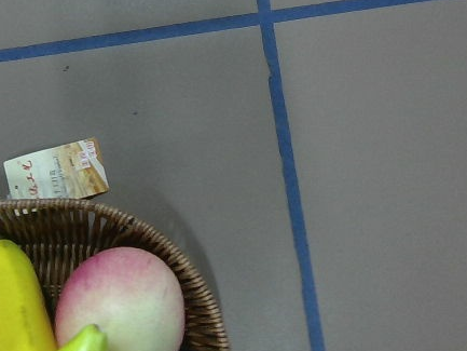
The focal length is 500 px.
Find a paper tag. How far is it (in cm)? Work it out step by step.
Pixel: (66, 171)
Endpoints: (9, 187), (102, 164)
Size in pixels = √((102 − 9)² + (187 − 164)²) = 96 px
Actual size ≈ 7.2 cm
Distance from the camera = focal length × actual size / size in pixels = 500 × 7.2 / 96 = 37.5 cm
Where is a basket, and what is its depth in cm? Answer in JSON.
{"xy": [58, 232], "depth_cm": 36.0}
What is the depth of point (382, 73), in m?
0.38
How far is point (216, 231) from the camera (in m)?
0.38
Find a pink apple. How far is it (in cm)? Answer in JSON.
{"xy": [123, 289], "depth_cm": 29.4}
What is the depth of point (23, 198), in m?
0.37
